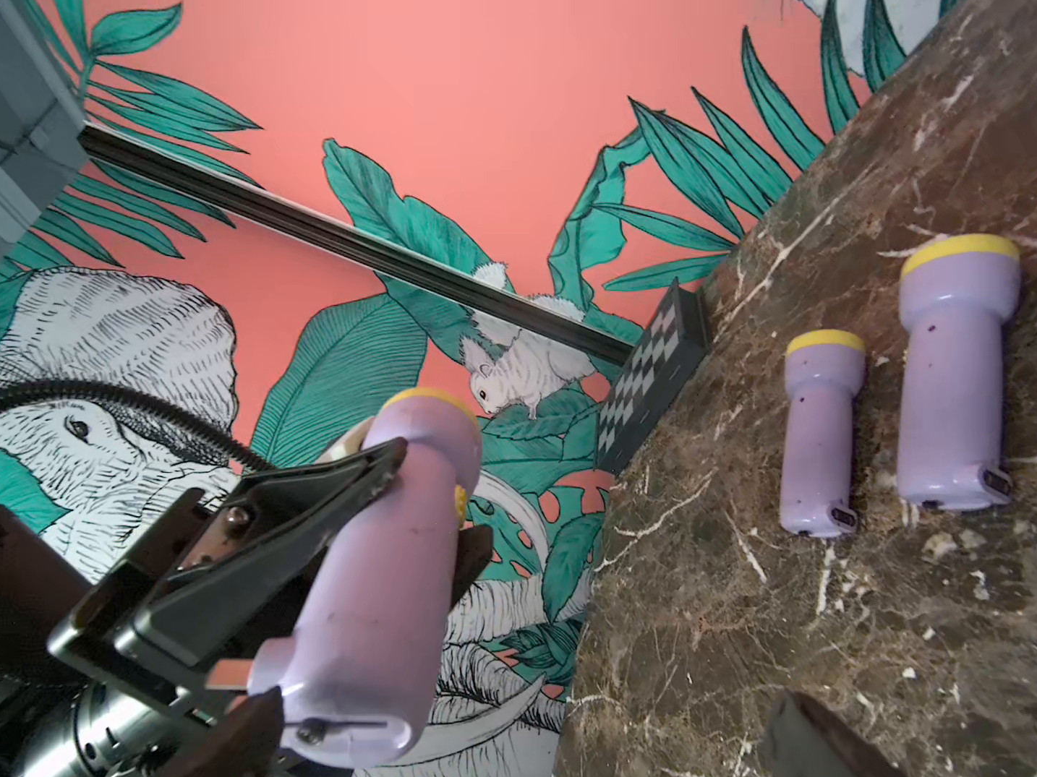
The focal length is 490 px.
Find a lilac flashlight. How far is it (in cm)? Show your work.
Pixel: (960, 279)
Endpoints: (949, 510), (962, 235)
Apparent size = √((962 − 949)² + (510 − 235)²) = 275 px
Physical size ≈ 12.3 cm
Depth = focal length × physical size / apparent size = 490 × 12.3 / 275 = 21.9 cm
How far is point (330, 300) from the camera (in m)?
0.791
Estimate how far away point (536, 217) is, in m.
0.677
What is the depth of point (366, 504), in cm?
14.1
